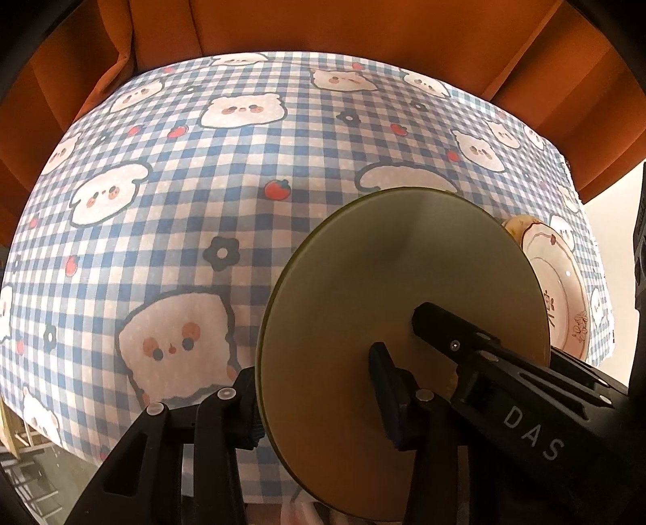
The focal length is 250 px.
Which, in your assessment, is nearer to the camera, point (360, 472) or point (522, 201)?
point (360, 472)

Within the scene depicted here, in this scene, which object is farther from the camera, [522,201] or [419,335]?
[522,201]

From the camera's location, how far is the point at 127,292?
0.152m

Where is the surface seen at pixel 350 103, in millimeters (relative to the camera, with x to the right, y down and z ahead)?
(32, -230, 259)

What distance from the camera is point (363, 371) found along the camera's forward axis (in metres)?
0.113

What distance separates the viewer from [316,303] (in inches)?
3.87

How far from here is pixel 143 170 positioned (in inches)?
7.28

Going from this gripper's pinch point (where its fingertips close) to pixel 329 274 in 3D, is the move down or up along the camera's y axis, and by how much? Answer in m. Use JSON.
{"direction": "up", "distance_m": 0.038}

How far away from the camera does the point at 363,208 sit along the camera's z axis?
90 millimetres

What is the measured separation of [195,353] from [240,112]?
25.6 centimetres

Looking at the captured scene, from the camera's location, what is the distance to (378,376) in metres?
0.095

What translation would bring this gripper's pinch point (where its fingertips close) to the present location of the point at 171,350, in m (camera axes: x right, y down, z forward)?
(-0.110, 0.014, 0.018)

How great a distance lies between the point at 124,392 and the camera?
0.130 metres

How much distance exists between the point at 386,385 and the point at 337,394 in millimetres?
26

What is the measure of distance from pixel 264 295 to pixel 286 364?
0.097 m

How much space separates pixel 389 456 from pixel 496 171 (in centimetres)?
38.4

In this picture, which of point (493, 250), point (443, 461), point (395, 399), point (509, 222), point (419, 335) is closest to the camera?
point (443, 461)

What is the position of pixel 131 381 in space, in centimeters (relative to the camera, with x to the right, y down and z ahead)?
(-14.6, 7.5, 13.4)

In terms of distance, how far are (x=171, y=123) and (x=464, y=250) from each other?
322mm

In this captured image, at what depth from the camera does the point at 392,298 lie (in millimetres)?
121

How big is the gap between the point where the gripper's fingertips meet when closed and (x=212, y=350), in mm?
82

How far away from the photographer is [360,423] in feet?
0.324

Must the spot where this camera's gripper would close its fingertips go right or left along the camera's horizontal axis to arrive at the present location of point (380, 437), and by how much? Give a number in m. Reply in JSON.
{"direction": "right", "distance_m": 0.026}

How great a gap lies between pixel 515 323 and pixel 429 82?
0.476 metres

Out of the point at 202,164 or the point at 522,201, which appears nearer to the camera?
the point at 202,164

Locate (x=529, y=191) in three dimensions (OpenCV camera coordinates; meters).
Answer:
(0.339, -0.152, 0.289)

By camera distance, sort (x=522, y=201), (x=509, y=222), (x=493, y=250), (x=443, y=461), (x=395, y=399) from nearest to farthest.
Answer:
1. (x=443, y=461)
2. (x=395, y=399)
3. (x=493, y=250)
4. (x=509, y=222)
5. (x=522, y=201)
